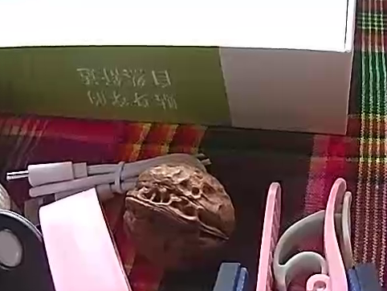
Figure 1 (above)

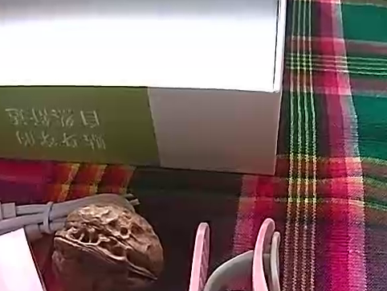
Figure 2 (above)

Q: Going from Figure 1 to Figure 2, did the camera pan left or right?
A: Right.
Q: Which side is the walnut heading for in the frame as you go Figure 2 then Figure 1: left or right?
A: Right.
